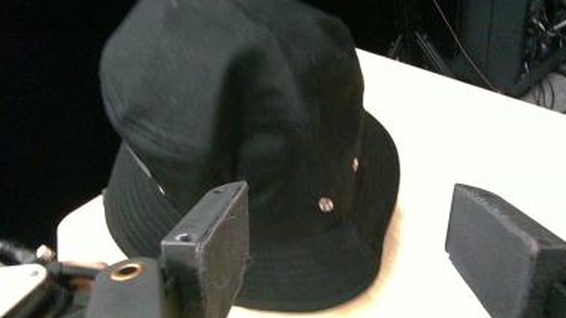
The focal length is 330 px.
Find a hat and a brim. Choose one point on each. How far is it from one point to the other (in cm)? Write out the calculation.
Hat: pixel (232, 76), depth ≈ 16.2 cm
Brim: pixel (306, 275), depth ≈ 24.2 cm
Offset in the image plane ≈ 12.8 cm
Depth offset = 24.2 - 16.2 = 8.0 cm
Distance = sqrt(offset in the image plane^2 + depth offset^2) = sqrt(12.8^2 + 8.0^2) = 15.1 cm
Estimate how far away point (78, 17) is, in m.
0.869
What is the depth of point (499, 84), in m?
1.316
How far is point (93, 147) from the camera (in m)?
1.048
